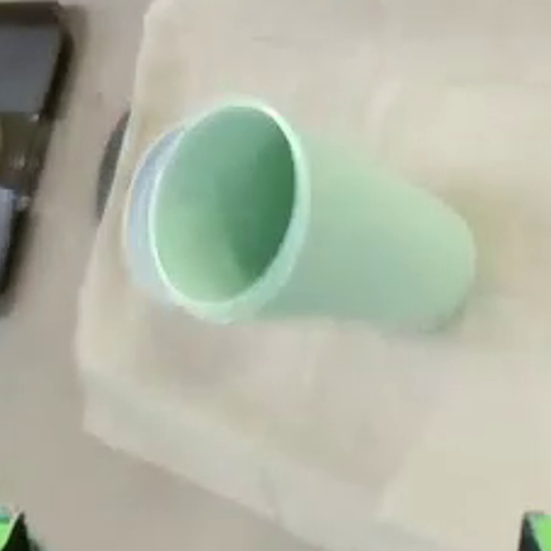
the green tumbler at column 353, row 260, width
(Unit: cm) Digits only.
7.8
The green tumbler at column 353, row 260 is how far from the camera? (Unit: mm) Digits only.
355
